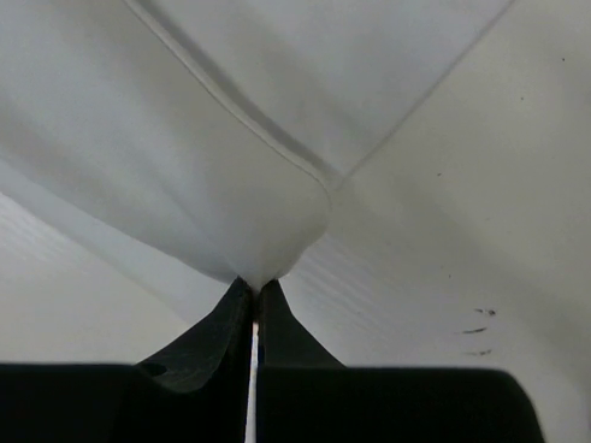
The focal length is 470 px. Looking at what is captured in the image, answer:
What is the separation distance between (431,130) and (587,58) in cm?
6.5

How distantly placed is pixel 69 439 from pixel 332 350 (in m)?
0.194

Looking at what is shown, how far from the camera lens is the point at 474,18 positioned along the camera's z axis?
17.3 centimetres

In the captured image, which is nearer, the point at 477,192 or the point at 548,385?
the point at 477,192

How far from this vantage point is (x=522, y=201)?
0.663 ft

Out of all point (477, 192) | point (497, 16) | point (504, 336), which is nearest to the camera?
point (497, 16)

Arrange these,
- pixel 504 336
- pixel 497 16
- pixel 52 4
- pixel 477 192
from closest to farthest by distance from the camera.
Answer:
pixel 52 4 < pixel 497 16 < pixel 477 192 < pixel 504 336

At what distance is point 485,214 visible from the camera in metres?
0.202

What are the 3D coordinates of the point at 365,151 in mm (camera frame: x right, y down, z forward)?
(27, -27, 185)

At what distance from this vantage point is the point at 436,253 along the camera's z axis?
20.6 cm

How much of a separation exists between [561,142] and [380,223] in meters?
0.080

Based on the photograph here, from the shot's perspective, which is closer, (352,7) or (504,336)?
(352,7)

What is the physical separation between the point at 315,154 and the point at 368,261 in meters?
0.053

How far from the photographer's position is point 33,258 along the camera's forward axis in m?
0.181

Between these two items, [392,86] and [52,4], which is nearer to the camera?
[52,4]

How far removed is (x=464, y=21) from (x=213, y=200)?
0.113 metres

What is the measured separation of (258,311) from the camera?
116 mm

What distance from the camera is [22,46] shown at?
0.152 meters

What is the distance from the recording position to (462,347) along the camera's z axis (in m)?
0.226

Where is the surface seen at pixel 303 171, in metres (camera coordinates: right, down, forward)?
(0.003, -0.019, 0.184)

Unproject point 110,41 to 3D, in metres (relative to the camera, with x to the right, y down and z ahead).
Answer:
(-0.063, -0.061, 0.157)

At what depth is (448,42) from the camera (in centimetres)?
17.5

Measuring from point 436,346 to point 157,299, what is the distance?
0.130 meters
